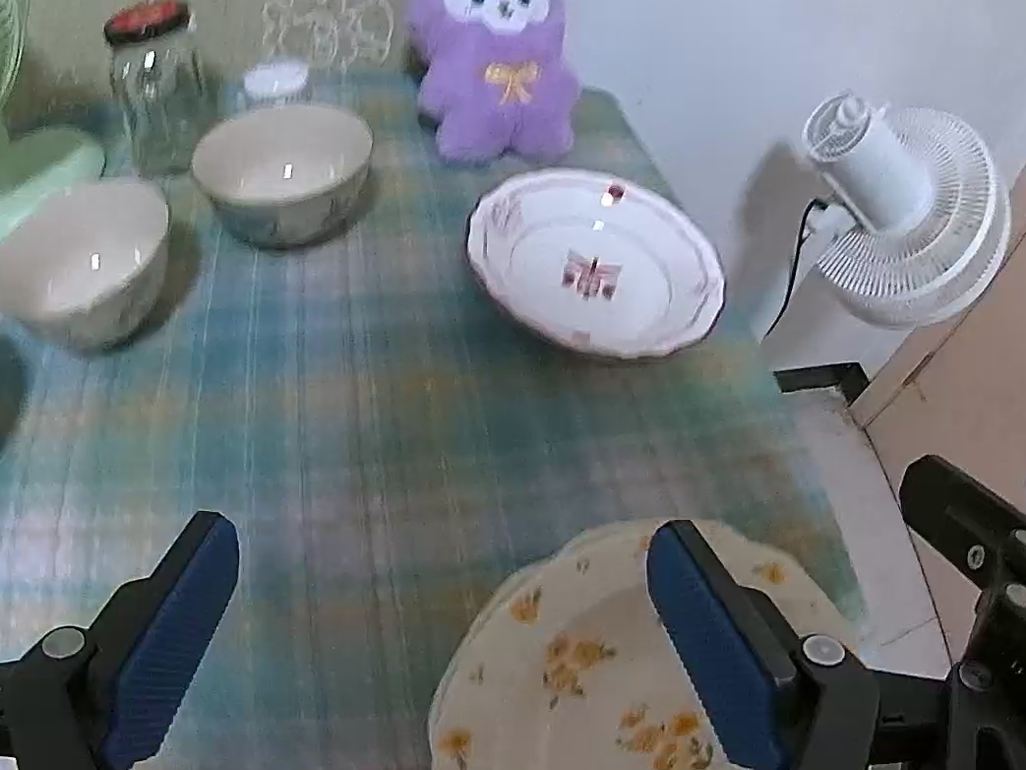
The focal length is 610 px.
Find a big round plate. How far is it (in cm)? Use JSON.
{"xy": [588, 258], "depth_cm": 41.7}
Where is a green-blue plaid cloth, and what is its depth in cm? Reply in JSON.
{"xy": [392, 449], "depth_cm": 32.5}
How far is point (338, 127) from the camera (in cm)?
40.9
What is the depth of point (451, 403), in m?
0.34
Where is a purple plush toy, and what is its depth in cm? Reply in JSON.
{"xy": [484, 13], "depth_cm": 43.1}
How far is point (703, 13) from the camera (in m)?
0.53
